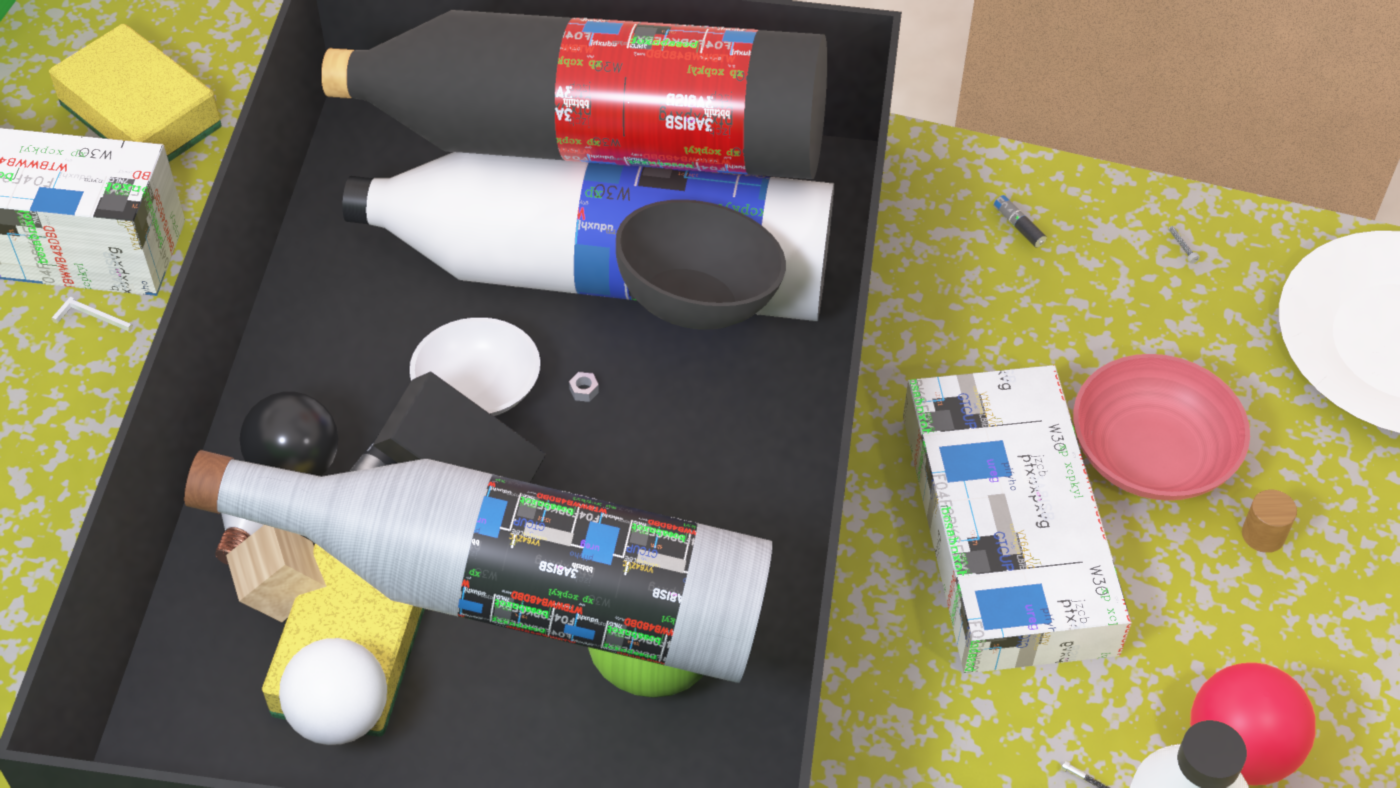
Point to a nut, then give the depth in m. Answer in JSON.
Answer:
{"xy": [584, 380], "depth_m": 1.300}

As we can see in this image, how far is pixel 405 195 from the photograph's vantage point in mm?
1309

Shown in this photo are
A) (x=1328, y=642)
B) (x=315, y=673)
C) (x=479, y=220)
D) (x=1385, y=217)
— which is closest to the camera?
(x=315, y=673)

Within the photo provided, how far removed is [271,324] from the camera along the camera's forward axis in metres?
1.330

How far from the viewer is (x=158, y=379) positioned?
1.175 m

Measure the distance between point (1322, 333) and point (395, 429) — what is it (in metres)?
0.596

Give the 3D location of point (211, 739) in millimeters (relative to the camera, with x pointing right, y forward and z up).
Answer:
(-273, 1152, -193)

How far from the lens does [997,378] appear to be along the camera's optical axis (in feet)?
4.146

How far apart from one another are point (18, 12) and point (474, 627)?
635mm

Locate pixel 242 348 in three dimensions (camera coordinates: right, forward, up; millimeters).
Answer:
(-293, 1318, 29)

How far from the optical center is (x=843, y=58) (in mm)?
1375

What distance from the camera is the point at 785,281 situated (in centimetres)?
127.8

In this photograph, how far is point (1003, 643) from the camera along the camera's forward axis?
1161 mm

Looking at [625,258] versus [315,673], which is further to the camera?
[625,258]

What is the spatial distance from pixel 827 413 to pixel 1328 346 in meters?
0.328

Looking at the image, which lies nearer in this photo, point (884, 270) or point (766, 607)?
point (766, 607)

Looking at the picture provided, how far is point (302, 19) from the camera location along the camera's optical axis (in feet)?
4.505

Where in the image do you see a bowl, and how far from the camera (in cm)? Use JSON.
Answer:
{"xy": [1161, 426], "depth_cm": 128.7}

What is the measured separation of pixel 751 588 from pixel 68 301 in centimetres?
54.9
